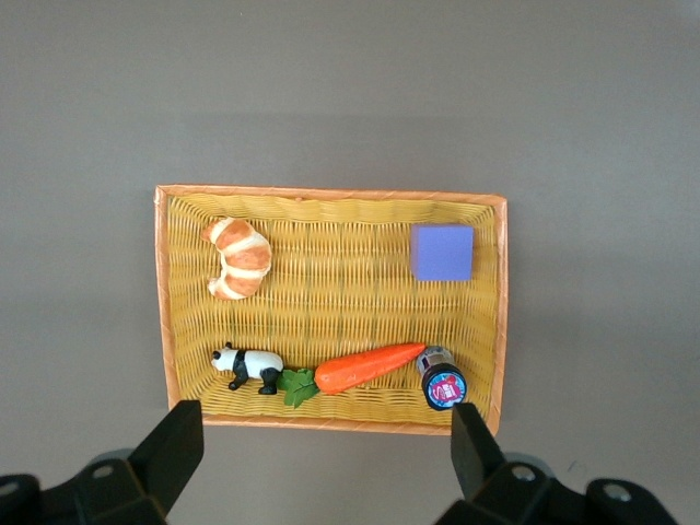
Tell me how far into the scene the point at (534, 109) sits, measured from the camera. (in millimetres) 518mm.
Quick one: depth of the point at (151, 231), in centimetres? 54.3cm.
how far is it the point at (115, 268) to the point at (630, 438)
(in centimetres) 72.5cm.
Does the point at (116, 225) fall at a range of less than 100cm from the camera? Yes.
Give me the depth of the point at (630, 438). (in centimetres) 57.0cm.
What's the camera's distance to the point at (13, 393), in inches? 22.5in.
